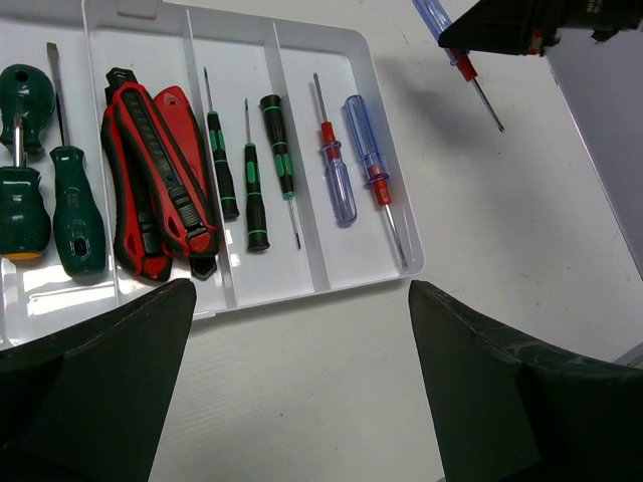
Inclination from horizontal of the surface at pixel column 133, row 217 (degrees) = 2
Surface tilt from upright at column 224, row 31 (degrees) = 4
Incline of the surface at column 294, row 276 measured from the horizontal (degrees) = 2
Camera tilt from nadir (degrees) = 29
